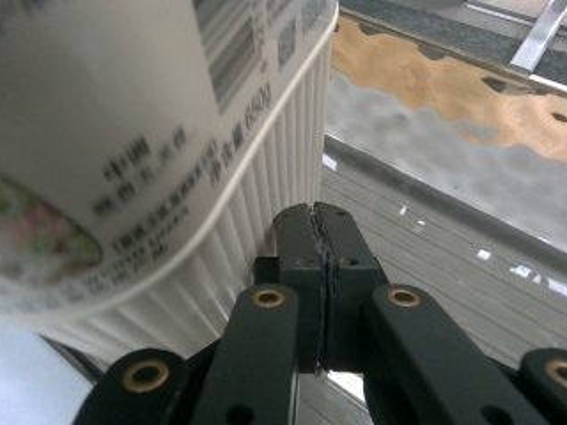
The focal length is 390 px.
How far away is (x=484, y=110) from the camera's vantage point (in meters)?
0.151

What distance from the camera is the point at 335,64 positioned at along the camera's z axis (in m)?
0.178

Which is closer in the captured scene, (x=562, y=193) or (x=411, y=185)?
(x=562, y=193)

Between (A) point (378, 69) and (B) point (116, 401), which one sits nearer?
(B) point (116, 401)

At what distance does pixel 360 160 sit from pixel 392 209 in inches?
1.32

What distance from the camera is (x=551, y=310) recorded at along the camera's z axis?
165 millimetres

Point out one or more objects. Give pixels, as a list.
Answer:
- cream bottle (123, 160)

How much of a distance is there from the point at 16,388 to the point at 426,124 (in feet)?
0.682

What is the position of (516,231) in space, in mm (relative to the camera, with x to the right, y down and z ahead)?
(111, 9, 184)

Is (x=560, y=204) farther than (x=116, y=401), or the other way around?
(x=560, y=204)

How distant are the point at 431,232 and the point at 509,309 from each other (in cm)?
4.6

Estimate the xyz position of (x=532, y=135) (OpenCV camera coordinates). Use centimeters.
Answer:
(9.5, -2.9, 14.7)

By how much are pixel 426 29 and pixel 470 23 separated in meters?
0.149

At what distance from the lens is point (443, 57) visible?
0.145 meters

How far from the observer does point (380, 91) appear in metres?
0.174

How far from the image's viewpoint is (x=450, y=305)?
0.168 meters

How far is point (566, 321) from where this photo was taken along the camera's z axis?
0.534 feet

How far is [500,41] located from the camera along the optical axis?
48.73 inches
